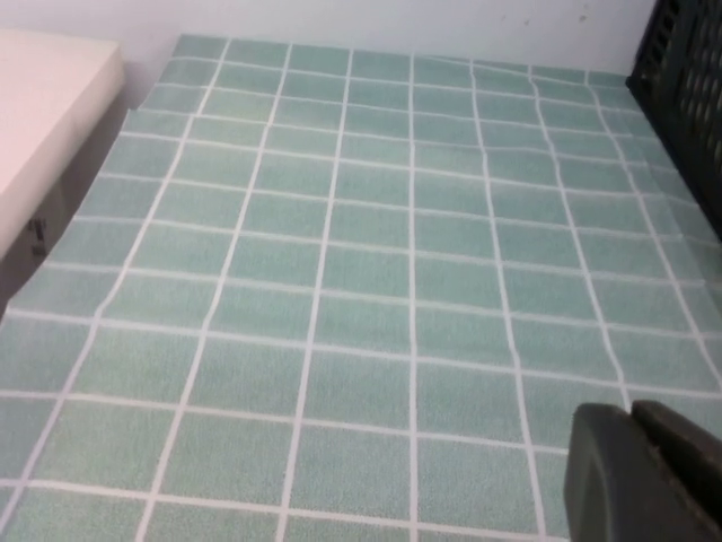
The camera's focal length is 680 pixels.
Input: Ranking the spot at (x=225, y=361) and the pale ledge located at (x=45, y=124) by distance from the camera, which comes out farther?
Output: The pale ledge located at (x=45, y=124)
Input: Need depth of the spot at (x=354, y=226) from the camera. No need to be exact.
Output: Approximately 16 in
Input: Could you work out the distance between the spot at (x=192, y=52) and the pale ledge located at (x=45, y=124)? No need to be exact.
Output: Approximately 6 in
